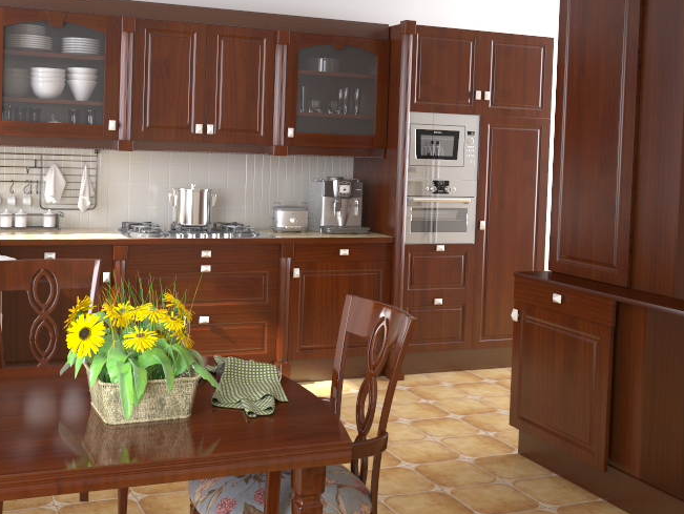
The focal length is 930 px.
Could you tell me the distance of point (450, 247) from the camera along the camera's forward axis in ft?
18.0

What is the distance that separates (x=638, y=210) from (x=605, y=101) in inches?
18.4

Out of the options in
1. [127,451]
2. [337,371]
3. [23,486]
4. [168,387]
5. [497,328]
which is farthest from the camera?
[497,328]

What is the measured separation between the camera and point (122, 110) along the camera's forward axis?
4.71 metres

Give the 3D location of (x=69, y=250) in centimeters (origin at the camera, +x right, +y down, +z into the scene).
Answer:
(-135, -3, 460)

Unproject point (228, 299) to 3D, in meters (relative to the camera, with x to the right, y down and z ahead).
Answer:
(-0.61, 0.22, 4.97)

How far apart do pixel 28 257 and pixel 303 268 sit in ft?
4.75

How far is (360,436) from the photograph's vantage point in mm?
2191

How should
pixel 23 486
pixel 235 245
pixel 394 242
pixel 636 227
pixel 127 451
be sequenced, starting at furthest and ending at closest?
pixel 394 242, pixel 235 245, pixel 636 227, pixel 127 451, pixel 23 486

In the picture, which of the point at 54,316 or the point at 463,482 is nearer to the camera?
the point at 463,482

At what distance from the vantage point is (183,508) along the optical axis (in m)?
3.39

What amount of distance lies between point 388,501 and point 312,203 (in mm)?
2343

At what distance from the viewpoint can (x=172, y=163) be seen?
210 inches

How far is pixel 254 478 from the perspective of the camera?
2020mm

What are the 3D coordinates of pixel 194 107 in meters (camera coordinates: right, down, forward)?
(-0.78, -0.79, 4.89)

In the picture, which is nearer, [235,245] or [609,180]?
[609,180]

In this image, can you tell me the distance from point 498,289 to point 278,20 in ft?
6.80

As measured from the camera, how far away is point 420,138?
17.5 ft

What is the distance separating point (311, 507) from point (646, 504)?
2037mm

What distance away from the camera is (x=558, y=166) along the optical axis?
13.2ft

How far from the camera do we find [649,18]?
3509mm

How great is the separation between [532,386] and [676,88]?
1350mm

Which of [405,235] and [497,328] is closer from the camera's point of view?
[405,235]
